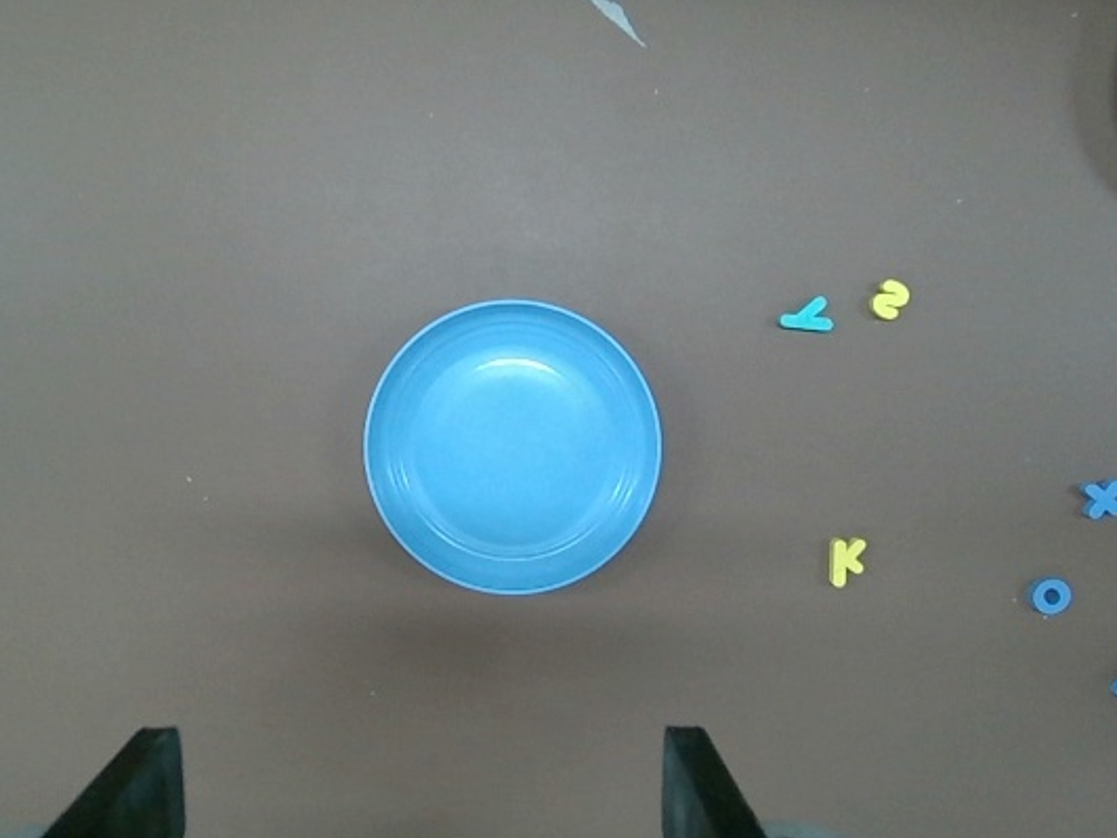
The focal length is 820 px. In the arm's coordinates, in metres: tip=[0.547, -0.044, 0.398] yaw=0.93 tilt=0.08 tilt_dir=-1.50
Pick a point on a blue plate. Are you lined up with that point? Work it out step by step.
Blue plate: pixel (515, 429)
Spot straight below the gripper: (496, 447)
Gap right in the image ≈ 0.013 m
Gap up in the image ≈ 0.012 m
Image right, in the arm's axes = (cos(yaw), sin(yaw)) = (cos(0.93), sin(0.93)) = (0.598, 0.802)
Image up, in the arm's axes = (-sin(yaw), cos(yaw)) = (-0.802, 0.598)
Move = gap right · image right + gap up · image up = 0.013 · (0.598, 0.802) + 0.012 · (-0.802, 0.598) = (-0.002, 0.018) m
Target = tip + move = (0.547, -0.044) + (-0.002, 0.018) = (0.545, -0.026) m
Length of the move = √((-0.002)² + 0.018²) = 0.018 m
Lined up (within 0.02 m)? 0.018 < 0.02, so yes
